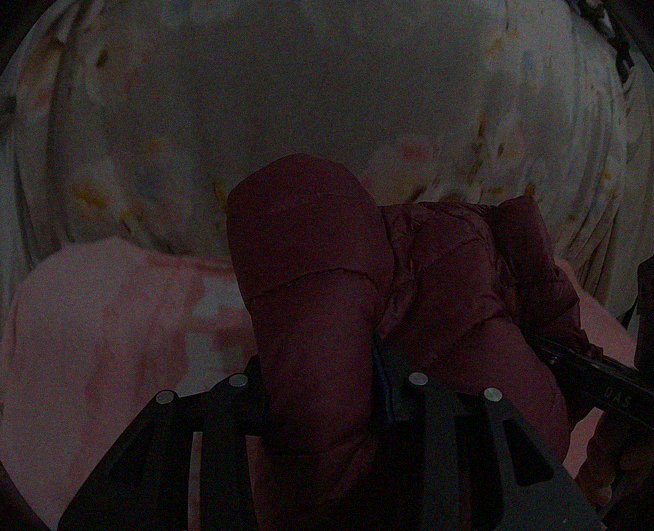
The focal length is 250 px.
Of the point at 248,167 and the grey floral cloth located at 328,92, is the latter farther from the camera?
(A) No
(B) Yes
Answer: A
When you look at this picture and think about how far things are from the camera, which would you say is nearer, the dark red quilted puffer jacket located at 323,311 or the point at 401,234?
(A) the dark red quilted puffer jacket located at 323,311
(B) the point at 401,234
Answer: A
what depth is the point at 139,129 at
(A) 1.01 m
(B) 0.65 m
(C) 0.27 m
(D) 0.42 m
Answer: C
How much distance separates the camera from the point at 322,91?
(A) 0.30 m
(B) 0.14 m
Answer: A
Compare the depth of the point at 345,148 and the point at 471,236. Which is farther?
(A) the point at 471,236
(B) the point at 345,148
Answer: B
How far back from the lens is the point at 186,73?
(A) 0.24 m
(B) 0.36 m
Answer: A
